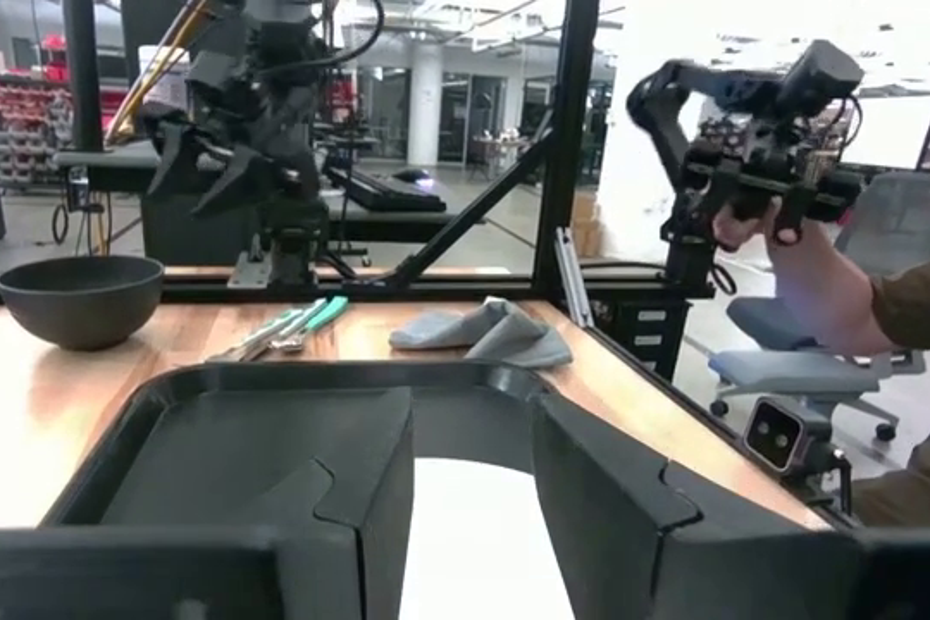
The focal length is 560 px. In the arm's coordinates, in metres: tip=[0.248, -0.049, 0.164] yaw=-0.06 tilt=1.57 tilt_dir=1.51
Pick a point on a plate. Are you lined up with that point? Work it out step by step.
Plate: pixel (469, 534)
Going straight down, the gripper lands: below the picture
Gap right in the picture ≈ 0.027 m
Gap up in the picture ≈ 0.170 m
Picture right, in the arm's axes = (cos(yaw), sin(yaw)) = (cos(-0.06), sin(-0.06)) = (0.998, -0.060)
Picture up, in the arm's axes = (-sin(yaw), cos(yaw)) = (0.060, 0.998)
Move = gap right × picture right + gap up × picture up = 0.027 × (0.998, -0.060) + 0.170 × (0.060, 0.998) = (0.037, 0.168) m
Target = tip + move = (0.248, -0.049) + (0.037, 0.168) = (0.285, 0.119) m
Length of the move = √(0.037² + 0.168²) = 0.172 m
Lined up (within 0.02 m)? 0.172 ≥ 0.02, so no
